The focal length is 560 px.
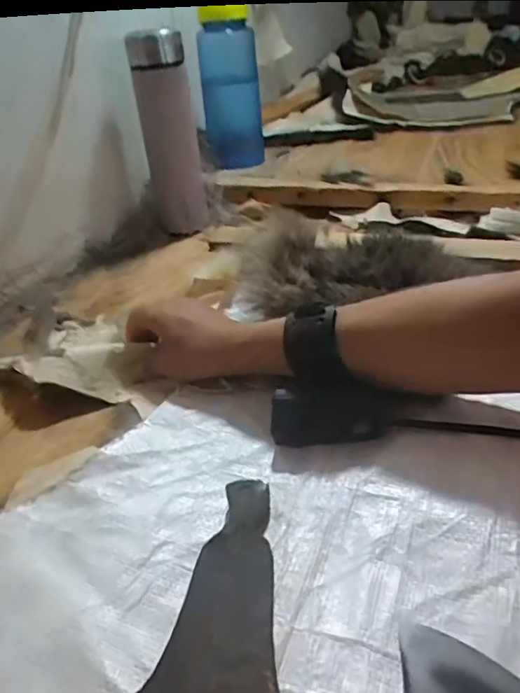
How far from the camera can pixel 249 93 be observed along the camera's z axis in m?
0.694

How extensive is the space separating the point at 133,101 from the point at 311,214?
24.6 cm

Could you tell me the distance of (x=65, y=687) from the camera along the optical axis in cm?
25.1

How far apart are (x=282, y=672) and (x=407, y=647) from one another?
5.7 cm

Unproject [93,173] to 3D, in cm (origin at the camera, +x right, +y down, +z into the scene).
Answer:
(-19.0, -19.8, 63.7)

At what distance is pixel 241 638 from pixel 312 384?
153mm

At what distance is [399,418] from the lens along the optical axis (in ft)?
1.142

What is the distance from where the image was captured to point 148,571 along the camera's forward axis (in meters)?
0.299

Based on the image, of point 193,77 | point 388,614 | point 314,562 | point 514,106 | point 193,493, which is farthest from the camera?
point 514,106

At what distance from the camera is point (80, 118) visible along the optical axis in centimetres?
59.6

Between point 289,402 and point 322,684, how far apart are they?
0.163 metres

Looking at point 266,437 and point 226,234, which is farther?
point 226,234

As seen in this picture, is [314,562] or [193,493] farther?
[193,493]

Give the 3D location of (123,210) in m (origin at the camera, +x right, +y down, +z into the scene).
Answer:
(-0.170, -0.170, 0.694)

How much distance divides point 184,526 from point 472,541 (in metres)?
0.157

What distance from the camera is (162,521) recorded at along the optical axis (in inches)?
12.81

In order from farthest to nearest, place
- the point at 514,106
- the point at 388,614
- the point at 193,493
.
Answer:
1. the point at 514,106
2. the point at 193,493
3. the point at 388,614

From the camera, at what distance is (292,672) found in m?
0.248

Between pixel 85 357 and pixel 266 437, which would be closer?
pixel 266 437

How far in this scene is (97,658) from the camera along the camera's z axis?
0.853ft

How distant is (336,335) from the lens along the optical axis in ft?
1.164

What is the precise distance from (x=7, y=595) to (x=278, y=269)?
0.293 metres

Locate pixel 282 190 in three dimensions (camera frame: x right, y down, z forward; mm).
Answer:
(27, -192, 686)
